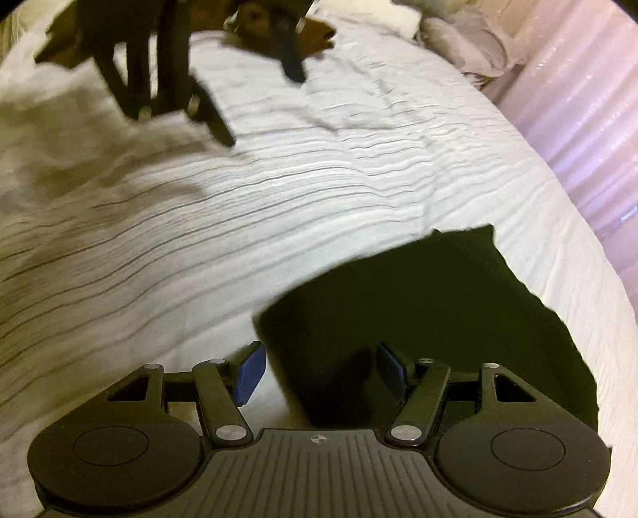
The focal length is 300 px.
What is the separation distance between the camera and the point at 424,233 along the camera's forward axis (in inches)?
9.79

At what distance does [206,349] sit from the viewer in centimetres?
12.8

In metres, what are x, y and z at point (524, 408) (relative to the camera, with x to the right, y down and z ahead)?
(0.053, 0.034, 0.058)

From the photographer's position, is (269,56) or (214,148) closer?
(214,148)

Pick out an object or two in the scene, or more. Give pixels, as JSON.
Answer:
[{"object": "bed", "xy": [492, 159]}, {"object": "garment", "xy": [431, 318]}]

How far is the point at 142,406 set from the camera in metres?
0.061

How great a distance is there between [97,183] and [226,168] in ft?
0.290

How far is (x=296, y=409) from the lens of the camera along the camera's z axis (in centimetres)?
12.5

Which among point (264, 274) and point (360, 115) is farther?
point (360, 115)

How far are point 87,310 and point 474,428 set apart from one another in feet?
0.514

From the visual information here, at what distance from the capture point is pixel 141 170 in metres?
0.157

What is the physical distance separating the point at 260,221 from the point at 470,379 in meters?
0.140

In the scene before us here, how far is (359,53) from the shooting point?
0.421 meters

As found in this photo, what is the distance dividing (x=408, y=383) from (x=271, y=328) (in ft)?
0.249

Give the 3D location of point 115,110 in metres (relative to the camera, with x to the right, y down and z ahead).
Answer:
(-0.164, -0.133, 0.167)

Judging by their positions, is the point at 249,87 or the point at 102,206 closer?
the point at 102,206

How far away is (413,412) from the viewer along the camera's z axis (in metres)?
0.065

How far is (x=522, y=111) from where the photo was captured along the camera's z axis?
123.5cm
